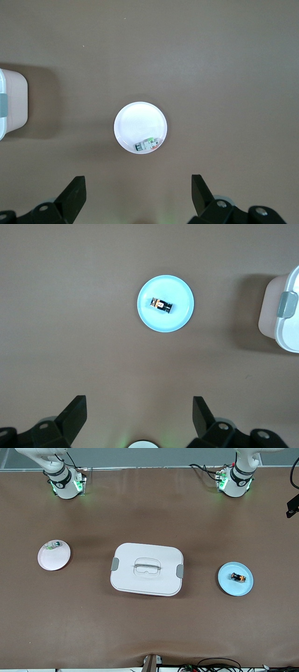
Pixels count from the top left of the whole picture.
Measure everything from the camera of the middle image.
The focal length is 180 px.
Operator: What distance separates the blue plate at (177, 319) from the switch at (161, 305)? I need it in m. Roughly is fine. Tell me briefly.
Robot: I get 0.08 meters.
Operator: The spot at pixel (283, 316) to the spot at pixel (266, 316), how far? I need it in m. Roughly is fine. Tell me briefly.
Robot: My estimate is 0.10 meters.
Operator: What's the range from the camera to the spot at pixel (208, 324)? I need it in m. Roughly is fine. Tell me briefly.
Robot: Somewhere near 0.62 meters.
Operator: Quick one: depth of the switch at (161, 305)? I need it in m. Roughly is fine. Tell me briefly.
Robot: That's 0.57 meters.
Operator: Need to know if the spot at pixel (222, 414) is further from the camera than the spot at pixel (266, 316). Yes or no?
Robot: yes
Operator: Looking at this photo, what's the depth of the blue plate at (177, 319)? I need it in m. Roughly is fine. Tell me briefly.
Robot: It's about 0.61 meters away.
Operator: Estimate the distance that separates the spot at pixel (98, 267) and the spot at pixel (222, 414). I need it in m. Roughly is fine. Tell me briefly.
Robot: My estimate is 0.69 meters.
